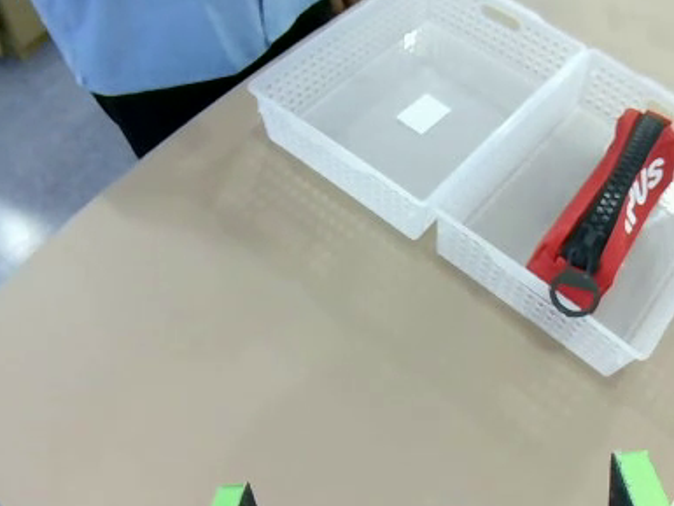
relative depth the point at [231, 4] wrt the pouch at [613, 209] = 7.6 in
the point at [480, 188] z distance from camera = 22.9 in
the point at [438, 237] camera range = 21.6 in
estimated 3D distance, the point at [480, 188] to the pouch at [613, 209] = 5.4 in
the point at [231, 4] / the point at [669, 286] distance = 21.5 in
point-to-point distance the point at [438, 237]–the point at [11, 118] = 76.2 in
